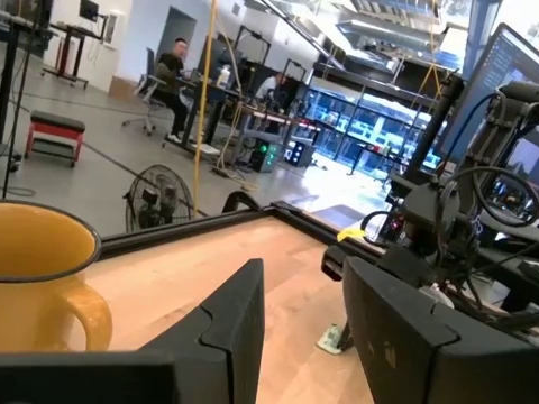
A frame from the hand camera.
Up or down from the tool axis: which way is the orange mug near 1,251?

down

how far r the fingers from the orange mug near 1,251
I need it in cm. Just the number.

26.6

